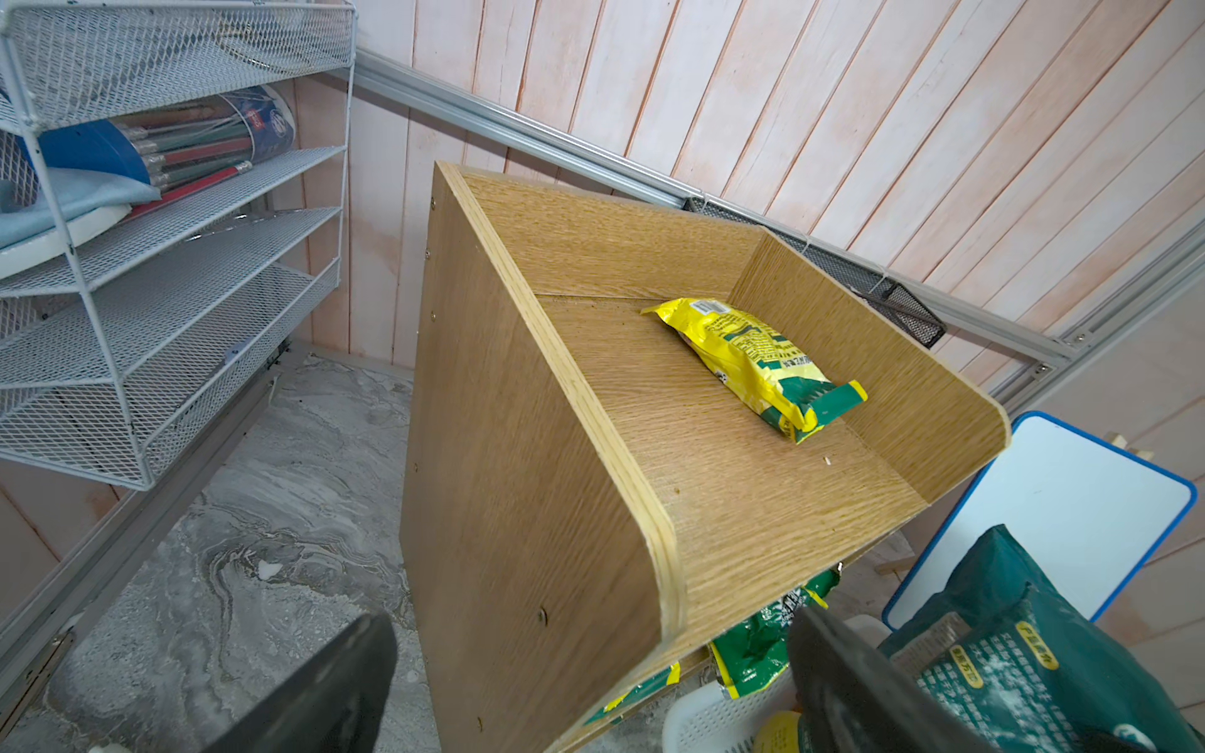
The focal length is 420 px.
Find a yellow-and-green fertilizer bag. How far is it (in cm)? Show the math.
Position in the image: (776, 380)
Endpoints: (665, 302), (836, 418)
Size in pixels = √((836 - 665)² + (418 - 302)²) = 207 px
Physical size ≈ 14.7 cm
Depth = focal length × physical size / size in pixels = 420 × 14.7 / 207 = 29.8 cm
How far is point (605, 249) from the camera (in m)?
0.324
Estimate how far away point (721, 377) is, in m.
0.325
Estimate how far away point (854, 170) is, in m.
0.532
